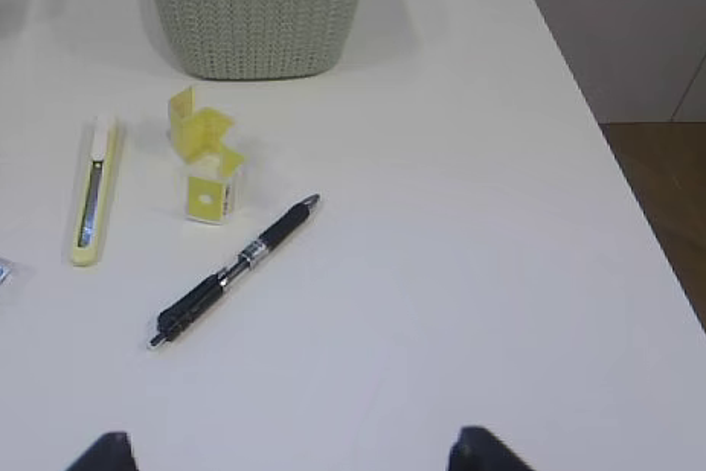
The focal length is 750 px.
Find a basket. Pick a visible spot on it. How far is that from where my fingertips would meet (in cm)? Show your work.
Where the fingertips would meet: pixel (288, 452), depth ≈ 12.1 cm
Basket: pixel (240, 17), depth ≈ 49.8 cm
Ahead = object depth − fingertip depth = 49.8 − 12.1 = 37.7 cm
Right of the fingertips ≈ -3.6 cm
Down from the fingertips ≈ -20.9 cm
Straight-line distance = √(ahead² + right² + down²) = √(37.7² + (-3.6)² + (-20.9)²) = 43.3 cm
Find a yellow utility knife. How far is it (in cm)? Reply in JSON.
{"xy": [101, 166], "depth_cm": 47.8}
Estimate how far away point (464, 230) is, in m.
0.465
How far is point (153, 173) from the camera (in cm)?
48.7
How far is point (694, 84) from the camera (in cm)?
163.7
